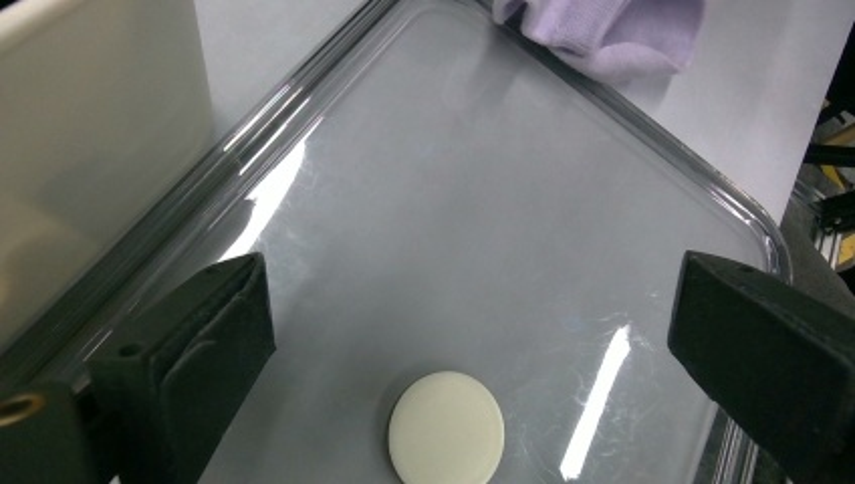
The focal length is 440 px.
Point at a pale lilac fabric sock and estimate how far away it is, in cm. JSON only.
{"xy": [597, 29], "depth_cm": 17.1}
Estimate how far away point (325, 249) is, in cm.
13.4
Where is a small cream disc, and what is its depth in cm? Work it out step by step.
Pixel: (446, 424)
Opposite edges: (390, 427), (503, 427)
Span in pixels = 503 − 390 = 113 px
True span ≈ 3.4 cm
Distance = focal length × true span ÷ span in pixels = 440 × 3.4 ÷ 113 = 13.2 cm
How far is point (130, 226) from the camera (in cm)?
11.7
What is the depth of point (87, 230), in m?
0.10
